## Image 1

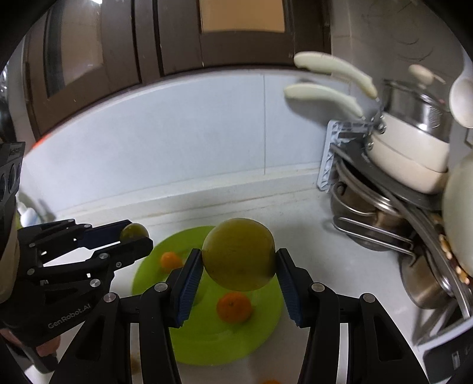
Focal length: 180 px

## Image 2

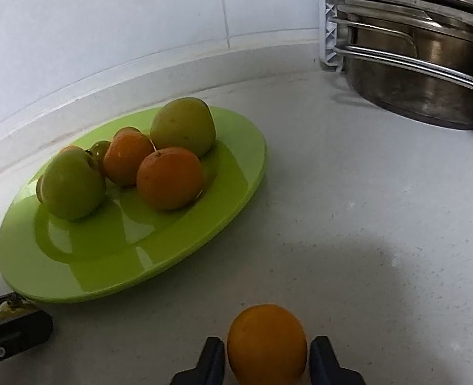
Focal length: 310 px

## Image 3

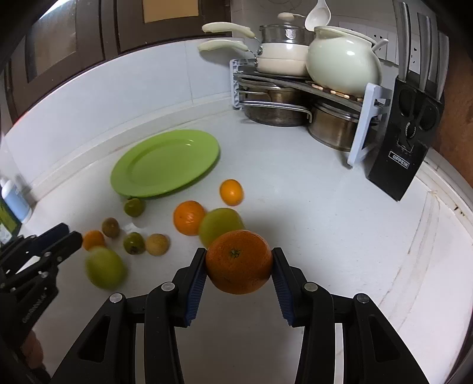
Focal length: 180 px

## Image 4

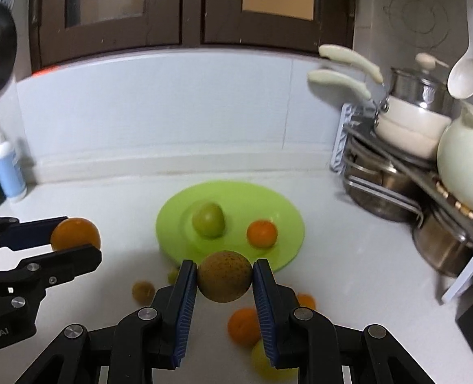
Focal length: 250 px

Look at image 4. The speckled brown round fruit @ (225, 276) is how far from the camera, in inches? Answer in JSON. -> {"value_in": 4.4}
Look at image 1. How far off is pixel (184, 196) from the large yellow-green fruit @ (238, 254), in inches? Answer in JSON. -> {"value_in": 11.1}
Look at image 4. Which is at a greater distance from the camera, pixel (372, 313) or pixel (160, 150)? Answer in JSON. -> {"value": "pixel (160, 150)"}
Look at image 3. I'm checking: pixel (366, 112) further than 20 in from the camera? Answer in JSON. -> {"value": false}
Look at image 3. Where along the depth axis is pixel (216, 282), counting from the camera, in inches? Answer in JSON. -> {"value_in": 3.9}
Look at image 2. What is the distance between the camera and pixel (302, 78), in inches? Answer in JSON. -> {"value_in": 15.2}
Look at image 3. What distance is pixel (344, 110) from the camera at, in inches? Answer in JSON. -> {"value_in": 11.2}
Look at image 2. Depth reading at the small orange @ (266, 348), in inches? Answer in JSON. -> {"value_in": 3.8}
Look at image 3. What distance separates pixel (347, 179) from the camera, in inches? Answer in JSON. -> {"value_in": 11.2}
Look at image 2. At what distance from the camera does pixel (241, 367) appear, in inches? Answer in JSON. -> {"value_in": 3.8}
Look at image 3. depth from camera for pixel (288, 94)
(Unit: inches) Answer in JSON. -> {"value_in": 14.2}
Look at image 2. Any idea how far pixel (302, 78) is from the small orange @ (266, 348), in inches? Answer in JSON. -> {"value_in": 14.3}
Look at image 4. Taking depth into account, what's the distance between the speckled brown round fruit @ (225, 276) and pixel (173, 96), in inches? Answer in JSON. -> {"value_in": 16.7}
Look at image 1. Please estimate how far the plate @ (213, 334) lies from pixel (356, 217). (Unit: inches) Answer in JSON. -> {"value_in": 10.2}
